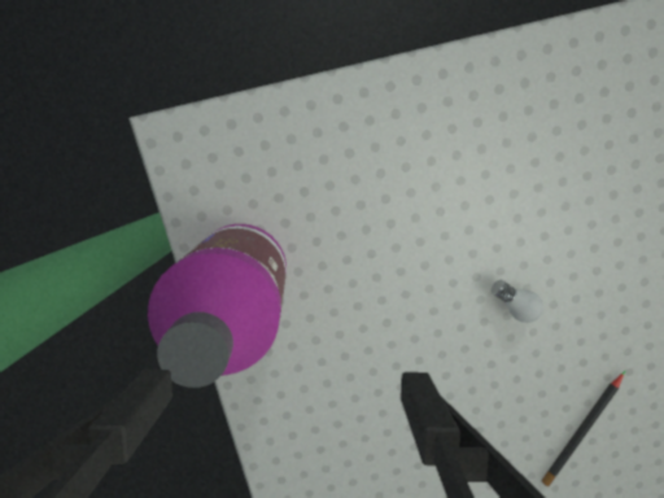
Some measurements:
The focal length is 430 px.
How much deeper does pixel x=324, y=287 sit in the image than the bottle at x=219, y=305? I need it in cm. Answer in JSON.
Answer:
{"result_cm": 13.7}
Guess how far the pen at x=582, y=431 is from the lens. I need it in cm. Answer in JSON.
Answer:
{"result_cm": 37.6}
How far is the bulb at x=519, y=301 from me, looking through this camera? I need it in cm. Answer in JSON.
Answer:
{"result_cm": 33.1}
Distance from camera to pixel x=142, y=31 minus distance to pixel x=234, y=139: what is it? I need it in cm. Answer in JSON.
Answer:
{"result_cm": 64.7}
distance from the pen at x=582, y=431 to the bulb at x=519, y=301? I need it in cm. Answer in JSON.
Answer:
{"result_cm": 14.7}
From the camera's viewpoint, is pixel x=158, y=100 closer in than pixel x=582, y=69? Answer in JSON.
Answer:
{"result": false}
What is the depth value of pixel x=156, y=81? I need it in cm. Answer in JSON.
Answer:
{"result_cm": 98.3}
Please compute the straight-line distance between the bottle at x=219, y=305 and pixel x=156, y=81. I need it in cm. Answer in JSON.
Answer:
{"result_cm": 94.7}
